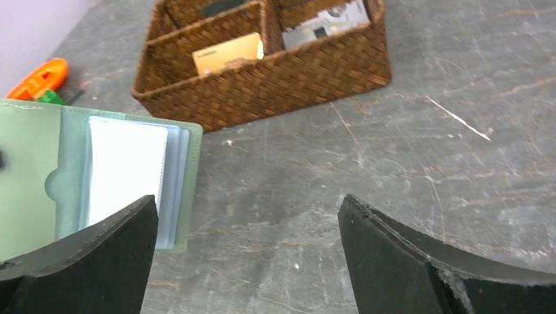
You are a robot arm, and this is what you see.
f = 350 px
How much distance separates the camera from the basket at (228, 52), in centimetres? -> 41.0 centimetres.
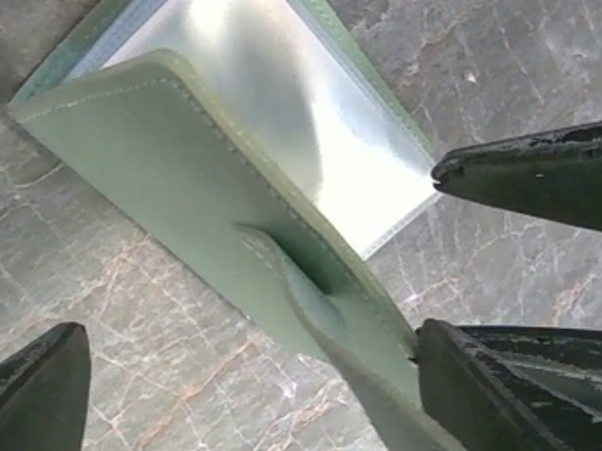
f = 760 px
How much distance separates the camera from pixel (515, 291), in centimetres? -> 29.2 centimetres.
